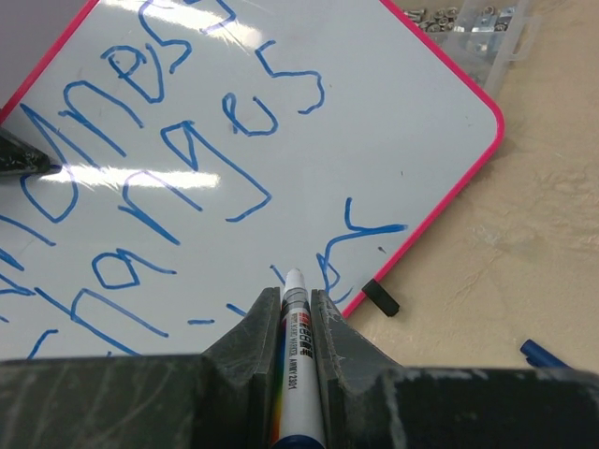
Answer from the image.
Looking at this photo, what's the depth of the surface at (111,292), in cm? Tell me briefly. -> The range from the camera to the surface at (111,292) is 31.8 cm.
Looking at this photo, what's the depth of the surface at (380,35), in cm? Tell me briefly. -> The range from the camera to the surface at (380,35) is 30.2 cm.
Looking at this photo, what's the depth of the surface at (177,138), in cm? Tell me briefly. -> The range from the camera to the surface at (177,138) is 30.6 cm.
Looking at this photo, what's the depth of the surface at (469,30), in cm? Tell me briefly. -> The range from the camera to the surface at (469,30) is 37.8 cm.
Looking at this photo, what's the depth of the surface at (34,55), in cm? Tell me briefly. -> The range from the camera to the surface at (34,55) is 63.8 cm.
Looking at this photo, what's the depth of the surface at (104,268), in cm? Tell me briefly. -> The range from the camera to the surface at (104,268) is 31.5 cm.
